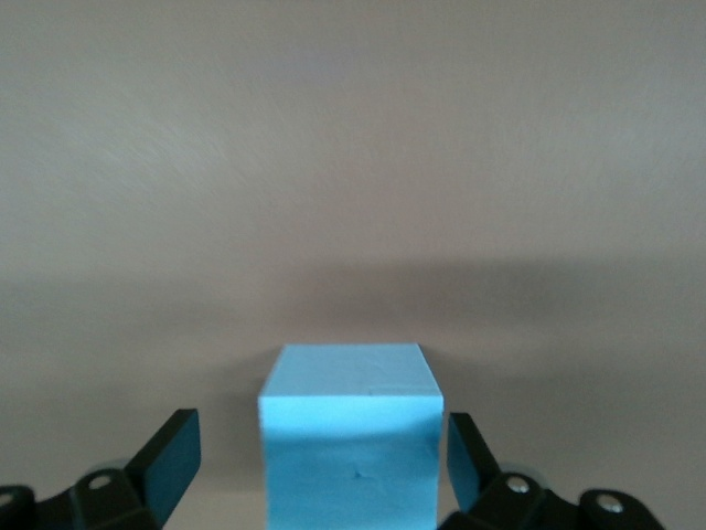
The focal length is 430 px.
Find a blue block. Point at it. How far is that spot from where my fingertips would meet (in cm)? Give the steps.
Where the fingertips would meet: pixel (327, 422), depth ~ 16.4 cm
Blue block: pixel (351, 413), depth ~ 14.4 cm
Forward = object depth - fingertip depth = 14.4 - 16.4 = -2.0 cm
Right of the fingertips ~ 0.9 cm
Down from the fingertips ~ -1.0 cm
Total distance = sqrt(forward**2 + right**2 + down**2) = sqrt((-2.0)**2 + 0.9**2 + (-1.0)**2) = 2.4 cm
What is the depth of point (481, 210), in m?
0.198
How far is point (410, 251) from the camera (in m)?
0.199
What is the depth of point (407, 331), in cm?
20.3
